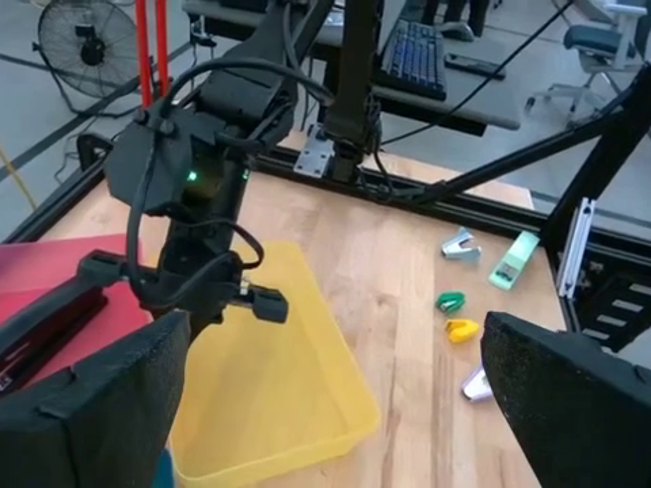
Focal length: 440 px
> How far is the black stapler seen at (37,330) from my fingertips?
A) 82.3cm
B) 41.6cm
B) 41.6cm
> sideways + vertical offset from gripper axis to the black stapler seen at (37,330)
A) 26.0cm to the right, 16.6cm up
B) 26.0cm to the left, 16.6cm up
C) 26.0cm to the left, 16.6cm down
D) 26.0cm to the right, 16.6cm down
C) 26.0cm to the left, 16.6cm down
